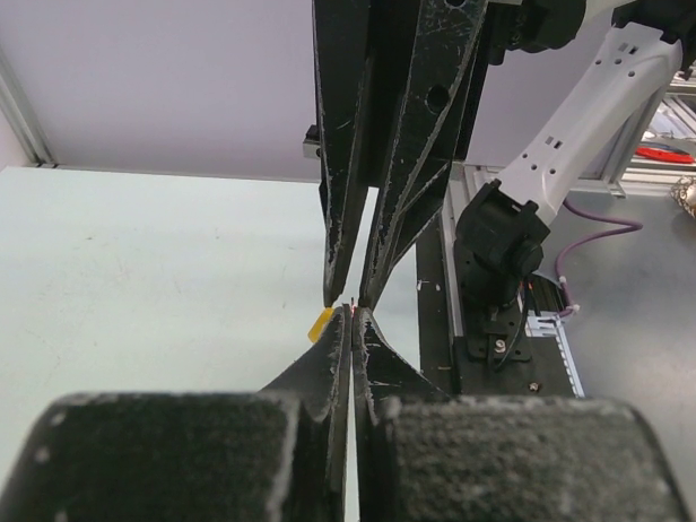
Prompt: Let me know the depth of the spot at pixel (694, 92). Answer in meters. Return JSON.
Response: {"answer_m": 1.075}

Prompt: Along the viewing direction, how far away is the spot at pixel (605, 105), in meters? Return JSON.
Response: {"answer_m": 0.407}

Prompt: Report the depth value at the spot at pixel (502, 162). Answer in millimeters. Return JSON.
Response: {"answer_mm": 785}

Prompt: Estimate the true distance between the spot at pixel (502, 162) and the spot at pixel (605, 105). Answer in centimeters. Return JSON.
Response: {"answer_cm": 38.1}

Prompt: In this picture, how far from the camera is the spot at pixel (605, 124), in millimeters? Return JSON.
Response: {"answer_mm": 413}

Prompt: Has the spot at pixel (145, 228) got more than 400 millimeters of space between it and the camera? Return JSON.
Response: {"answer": true}

